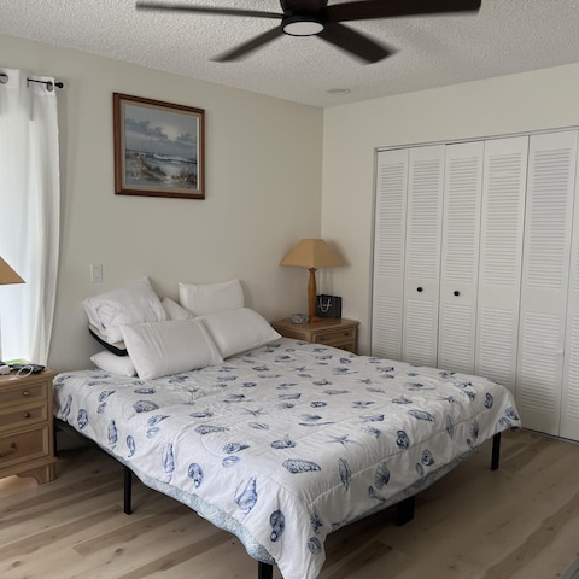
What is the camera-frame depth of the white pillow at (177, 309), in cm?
374.0
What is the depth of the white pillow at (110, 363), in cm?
328.1
